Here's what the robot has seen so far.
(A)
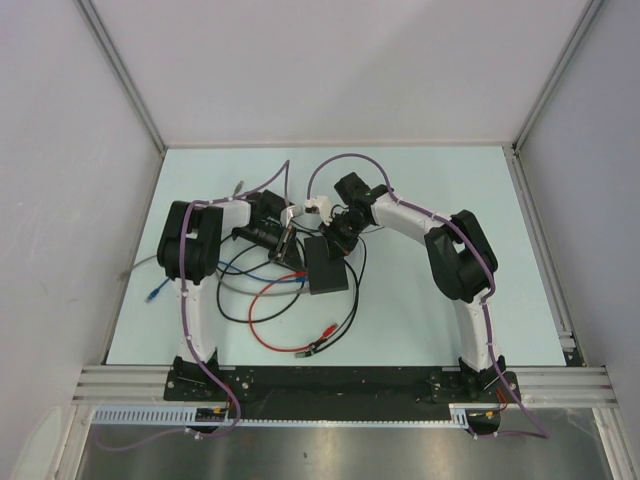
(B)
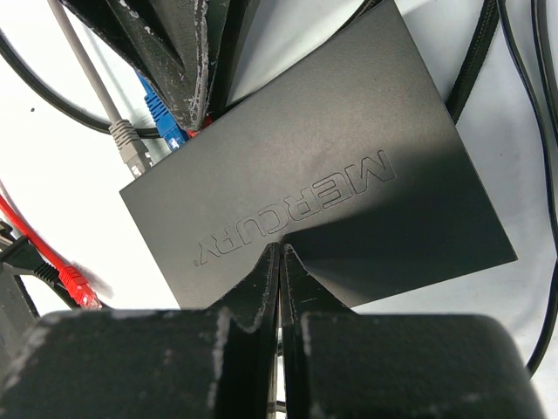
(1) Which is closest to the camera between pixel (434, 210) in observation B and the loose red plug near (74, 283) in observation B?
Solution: pixel (434, 210) in observation B
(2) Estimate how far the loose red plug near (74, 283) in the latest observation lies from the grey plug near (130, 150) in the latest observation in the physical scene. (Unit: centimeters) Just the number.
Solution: 12.2
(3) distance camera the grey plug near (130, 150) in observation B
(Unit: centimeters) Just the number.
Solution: 19.5
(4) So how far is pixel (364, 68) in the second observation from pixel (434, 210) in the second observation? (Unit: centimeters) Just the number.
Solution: 5.9
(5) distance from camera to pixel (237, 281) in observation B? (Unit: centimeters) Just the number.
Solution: 17.2
